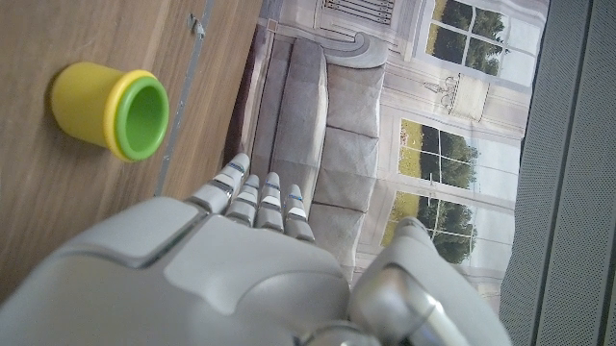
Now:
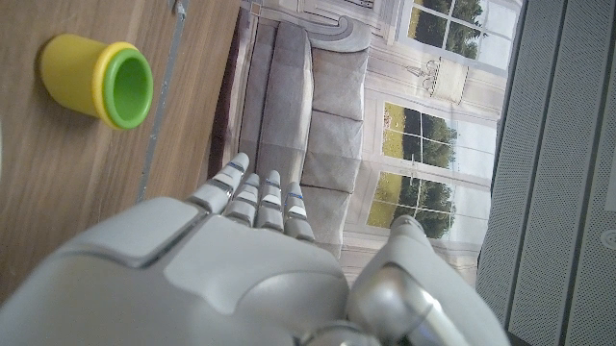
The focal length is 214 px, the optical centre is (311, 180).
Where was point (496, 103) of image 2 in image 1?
[519, 121]
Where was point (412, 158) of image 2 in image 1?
[430, 177]
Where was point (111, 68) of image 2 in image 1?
[125, 99]
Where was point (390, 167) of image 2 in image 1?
[407, 187]
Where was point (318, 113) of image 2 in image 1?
[332, 130]
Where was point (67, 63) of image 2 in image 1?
[80, 94]
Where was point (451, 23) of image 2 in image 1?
[471, 39]
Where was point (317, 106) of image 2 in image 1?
[331, 122]
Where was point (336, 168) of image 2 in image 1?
[350, 186]
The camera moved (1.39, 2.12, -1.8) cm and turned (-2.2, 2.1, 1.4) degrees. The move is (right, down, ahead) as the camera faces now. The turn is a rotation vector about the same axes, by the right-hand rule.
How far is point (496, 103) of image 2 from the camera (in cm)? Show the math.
Match in image 1: (519, 121)
Lens distortion: small
Without the rotation = (519, 121) rotated by (2.2, -2.1, -1.4) degrees = (505, 109)
Disparity in x = 505 - 496 = 9 px, too small to triangulate
Depth ~ 71.8 cm
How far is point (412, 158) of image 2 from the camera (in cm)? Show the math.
Match in image 1: (430, 177)
Lens distortion: small
Without the rotation = (430, 177) rotated by (2.2, -2.1, -1.4) degrees = (420, 166)
Disparity in x = 420 - 412 = 8 px, too small to triangulate
Depth ~ 62.4 cm
